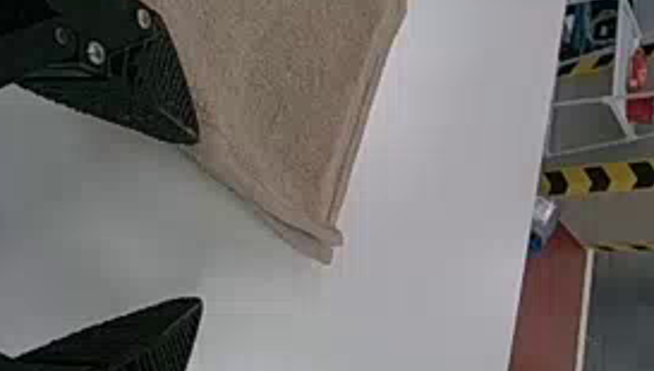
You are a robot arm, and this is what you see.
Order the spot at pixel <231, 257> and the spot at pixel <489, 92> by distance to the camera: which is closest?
The spot at pixel <231, 257>.
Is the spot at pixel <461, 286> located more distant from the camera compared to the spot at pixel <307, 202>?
Yes.
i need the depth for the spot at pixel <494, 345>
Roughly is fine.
About 44 centimeters.
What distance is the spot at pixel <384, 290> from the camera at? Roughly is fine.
About 35 centimeters.
